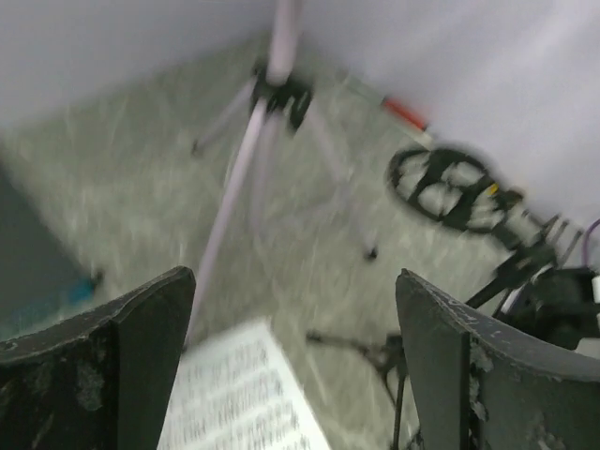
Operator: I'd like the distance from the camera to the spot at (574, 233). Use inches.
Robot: 28.6 in
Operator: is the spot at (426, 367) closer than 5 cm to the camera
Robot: no
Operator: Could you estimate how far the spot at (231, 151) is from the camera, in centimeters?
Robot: 67.6 cm
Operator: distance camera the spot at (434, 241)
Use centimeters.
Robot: 65.6 cm
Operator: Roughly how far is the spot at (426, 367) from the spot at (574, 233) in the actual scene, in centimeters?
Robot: 77.5 cm
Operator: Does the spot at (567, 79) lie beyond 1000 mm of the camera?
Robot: no
